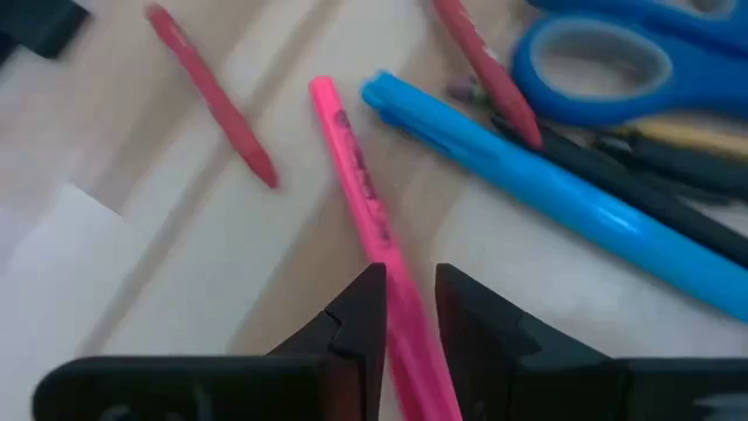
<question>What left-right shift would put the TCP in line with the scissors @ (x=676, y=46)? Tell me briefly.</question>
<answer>The arm's lateral step to align the jaws with the scissors @ (x=676, y=46) is 3.3 in right.</answer>
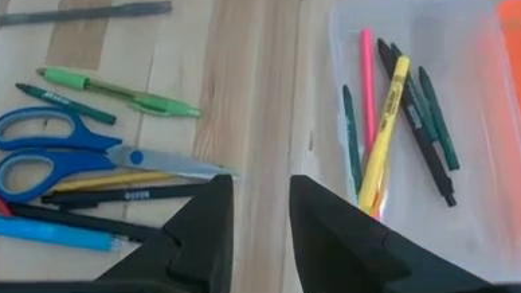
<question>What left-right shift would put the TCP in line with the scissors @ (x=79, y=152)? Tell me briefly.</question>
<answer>The arm's lateral step to align the jaws with the scissors @ (x=79, y=152) is 4.7 in left.</answer>
